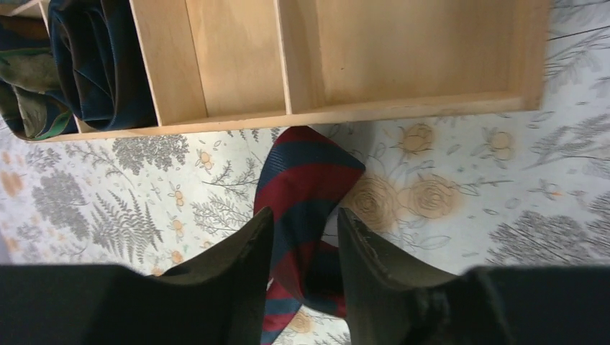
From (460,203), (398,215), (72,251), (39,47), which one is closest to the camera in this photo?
(460,203)

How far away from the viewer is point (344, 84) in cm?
19.8

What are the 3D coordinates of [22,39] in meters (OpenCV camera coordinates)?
(-0.239, -0.115, 0.258)

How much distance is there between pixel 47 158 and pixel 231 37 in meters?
0.363

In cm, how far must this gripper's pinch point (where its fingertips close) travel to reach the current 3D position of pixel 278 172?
2.6

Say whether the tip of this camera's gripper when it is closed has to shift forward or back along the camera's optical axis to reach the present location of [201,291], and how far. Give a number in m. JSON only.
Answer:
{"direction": "back", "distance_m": 0.100}

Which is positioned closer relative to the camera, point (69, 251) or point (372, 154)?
point (372, 154)

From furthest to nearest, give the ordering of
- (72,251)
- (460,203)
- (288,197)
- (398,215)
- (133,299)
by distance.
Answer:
1. (72,251)
2. (398,215)
3. (460,203)
4. (288,197)
5. (133,299)

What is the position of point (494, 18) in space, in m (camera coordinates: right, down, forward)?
(0.094, -0.079, 0.154)

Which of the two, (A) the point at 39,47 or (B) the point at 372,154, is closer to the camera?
(B) the point at 372,154

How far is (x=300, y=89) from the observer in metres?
0.178

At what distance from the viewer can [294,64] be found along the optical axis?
0.560ft

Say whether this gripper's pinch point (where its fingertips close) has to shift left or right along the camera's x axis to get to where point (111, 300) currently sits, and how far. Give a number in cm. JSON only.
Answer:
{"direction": "left", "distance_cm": 2.0}

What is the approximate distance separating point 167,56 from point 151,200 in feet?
0.571

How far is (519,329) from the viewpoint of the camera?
29 millimetres

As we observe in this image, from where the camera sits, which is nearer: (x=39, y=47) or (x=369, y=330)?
(x=369, y=330)

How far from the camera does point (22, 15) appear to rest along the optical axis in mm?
263

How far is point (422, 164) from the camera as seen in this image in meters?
0.195

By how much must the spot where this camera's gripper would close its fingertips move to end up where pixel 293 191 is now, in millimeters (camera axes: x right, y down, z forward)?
(-6, -11, 3)

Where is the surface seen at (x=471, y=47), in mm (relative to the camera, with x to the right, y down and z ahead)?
(86, -68, 163)

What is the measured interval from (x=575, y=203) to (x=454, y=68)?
0.097 m

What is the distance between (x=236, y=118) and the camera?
19.8 cm

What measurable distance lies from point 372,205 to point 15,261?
27.95 inches

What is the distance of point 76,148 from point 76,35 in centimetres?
22.6

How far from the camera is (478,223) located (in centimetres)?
18.9

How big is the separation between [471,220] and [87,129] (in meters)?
0.316

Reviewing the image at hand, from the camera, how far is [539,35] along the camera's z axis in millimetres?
115
